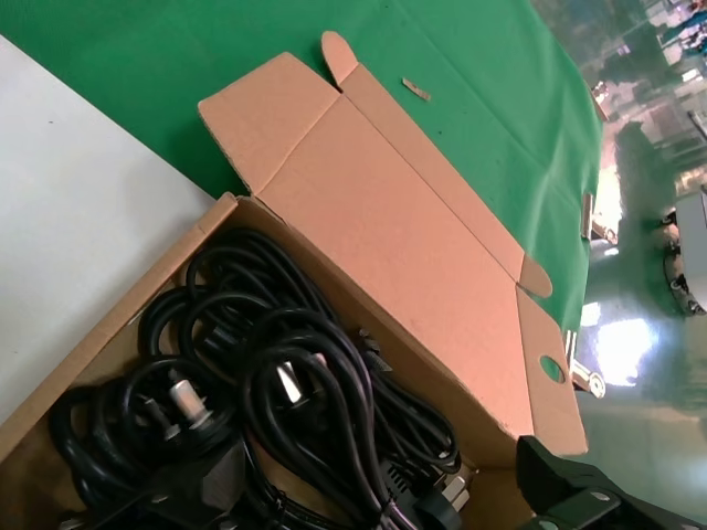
Prompt: How far back from the lens is the spot at 436,371?
Options: 0.527 metres | 0.245 metres
Response: 0.245 metres

Prompt: closer one? the spot at 598,419 / the spot at 590,215
Options: the spot at 598,419 | the spot at 590,215
Response: the spot at 590,215

Prompt: How much more remote from the camera is the spot at 446,172 than the spot at 293,396?
Options: 0.340 metres | 0.191 metres | 0.108 metres
Response: 0.191 metres

Prompt: I'm wondering how far the spot at 598,419 is from the spot at 426,290.
Options: 3.569 metres | 2.217 metres
Response: 2.217 metres

Prompt: What depth would a depth sensor at the camera report for the spot at 380,222?
Options: 0.276 metres | 0.180 metres | 0.425 metres | 0.654 metres
Response: 0.276 metres

